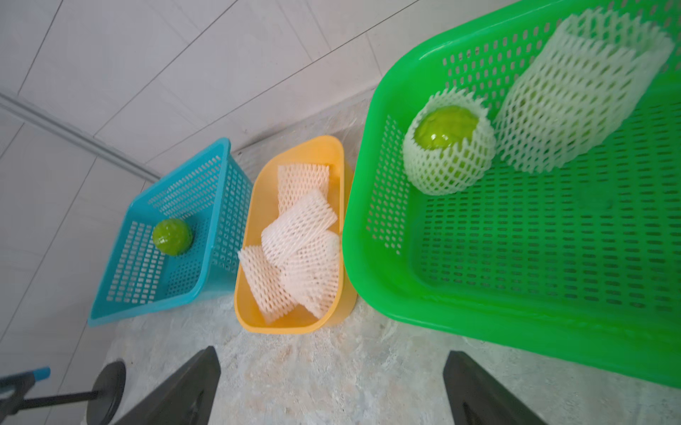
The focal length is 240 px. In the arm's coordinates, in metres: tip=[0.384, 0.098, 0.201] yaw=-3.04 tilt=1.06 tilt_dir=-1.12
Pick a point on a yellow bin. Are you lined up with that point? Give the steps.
Yellow bin: at (322, 149)
Going straight down, the gripper lands at: (429, 363)
Error right in the image ~ -0.090 m
Error up in the image ~ 0.258 m
Image right, in the arm's axes = (cos(yaw), sin(yaw)) = (cos(-3.04), sin(-3.04)) = (-0.995, -0.101)
Image up, in the arm's axes = (-sin(yaw), cos(yaw)) = (0.101, -0.995)
Move = error right * image right + error up * image up = -0.090 * (-0.995, -0.101) + 0.258 * (0.101, -0.995) = (0.116, -0.248) m
New position = tip + move = (0.384, 0.098) + (0.116, -0.248) = (0.500, -0.150) m
Distance to move = sqrt(0.116**2 + (-0.248)**2) = 0.274 m
Lined up (within 0.02 m)? 0.274 >= 0.02, so no
